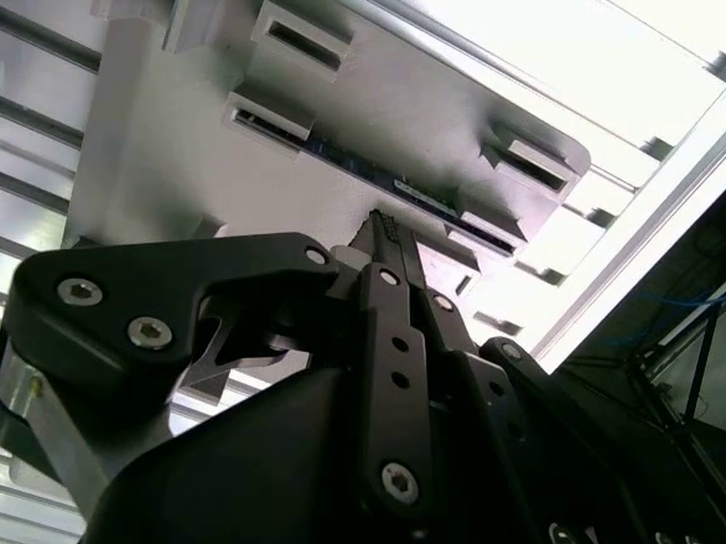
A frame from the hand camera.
delta depth point 60,179 vs point 280,79 in mm? Number only. 33
What's the camera depth reading for point 177,213 in mm? Number only. 246
Which is closer to where the photo was taken from, point 554,8 or point 532,270? point 554,8
